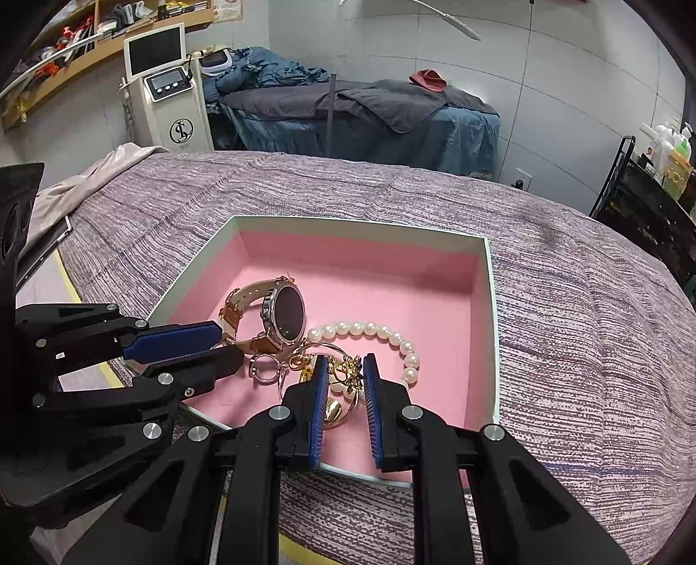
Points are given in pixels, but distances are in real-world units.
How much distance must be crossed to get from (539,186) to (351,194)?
1118 millimetres

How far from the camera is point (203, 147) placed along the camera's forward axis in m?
1.150

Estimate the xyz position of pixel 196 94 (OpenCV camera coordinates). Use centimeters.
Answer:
(-75.5, -96.0, 93.6)

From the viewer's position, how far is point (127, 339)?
0.100 meters

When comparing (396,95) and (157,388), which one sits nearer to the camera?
(157,388)

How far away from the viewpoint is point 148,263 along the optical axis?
9.11 inches

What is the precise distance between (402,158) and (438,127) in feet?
0.490

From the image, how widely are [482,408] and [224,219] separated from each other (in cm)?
29.8

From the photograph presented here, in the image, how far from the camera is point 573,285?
17.4 centimetres

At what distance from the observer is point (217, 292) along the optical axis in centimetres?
19.9

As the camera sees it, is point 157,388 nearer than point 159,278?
Yes

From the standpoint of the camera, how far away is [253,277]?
0.716 feet

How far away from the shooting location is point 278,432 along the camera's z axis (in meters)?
0.069

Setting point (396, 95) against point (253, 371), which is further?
point (396, 95)

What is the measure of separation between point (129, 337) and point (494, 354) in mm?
176

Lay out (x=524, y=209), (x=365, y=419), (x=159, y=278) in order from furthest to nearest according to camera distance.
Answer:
(x=524, y=209), (x=159, y=278), (x=365, y=419)

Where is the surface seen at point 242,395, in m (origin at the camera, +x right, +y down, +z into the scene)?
(-0.066, 0.070, 0.147)

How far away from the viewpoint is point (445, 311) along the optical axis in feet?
0.580

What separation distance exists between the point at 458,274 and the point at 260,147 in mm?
1337

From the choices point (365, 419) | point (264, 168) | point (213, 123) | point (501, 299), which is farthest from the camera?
point (213, 123)

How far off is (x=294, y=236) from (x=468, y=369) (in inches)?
6.05

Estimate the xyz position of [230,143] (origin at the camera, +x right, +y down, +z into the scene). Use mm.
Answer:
(-761, -907, 1451)

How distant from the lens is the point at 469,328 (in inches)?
6.48
